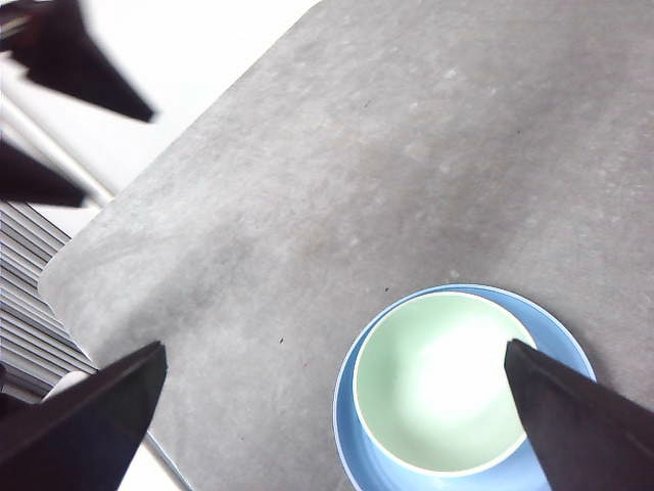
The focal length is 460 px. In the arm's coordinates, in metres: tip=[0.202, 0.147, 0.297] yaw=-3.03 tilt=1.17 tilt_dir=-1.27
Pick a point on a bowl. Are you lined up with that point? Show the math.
Bowl: pixel (441, 382)
Where the gripper would land, going straight down: below the picture
Offset right in the picture ≈ -0.020 m
Offset up in the picture ≈ 0.119 m
Picture right, in the arm's axes = (cos(yaw), sin(yaw)) = (cos(-3.03), sin(-3.03)) = (-0.994, -0.111)
Picture up, in the arm's axes = (-sin(yaw), cos(yaw)) = (0.111, -0.994)
Move = offset right × picture right + offset up × picture up = -0.020 × (-0.994, -0.111) + 0.119 × (0.111, -0.994) = (0.033, -0.116) m
Goal = tip + move = (0.202, 0.147) + (0.033, -0.116) = (0.235, 0.031) m
Distance to move = √(0.033² + (-0.116)²) = 0.121 m
Lined up (within 0.02 m)? 0.121 ≥ 0.02, so no
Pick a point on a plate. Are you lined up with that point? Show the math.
Plate: pixel (353, 450)
Where the gripper would land, going straight down: below the picture
Offset right in the picture ≈ -0.097 m
Offset up in the picture ≈ 0.071 m
Picture right, in the arm's axes = (cos(yaw), sin(yaw)) = (cos(-3.03), sin(-3.03)) = (-0.994, -0.111)
Picture up, in the arm's axes = (-sin(yaw), cos(yaw)) = (0.111, -0.994)
Move = offset right × picture right + offset up × picture up = -0.097 × (-0.994, -0.111) + 0.071 × (0.111, -0.994) = (0.104, -0.060) m
Goal = tip + move = (0.202, 0.147) + (0.104, -0.060) = (0.306, 0.087) m
Distance to move = √(0.104² + (-0.060)²) = 0.120 m
Lined up (within 0.02 m)? 0.120 ≥ 0.02, so no
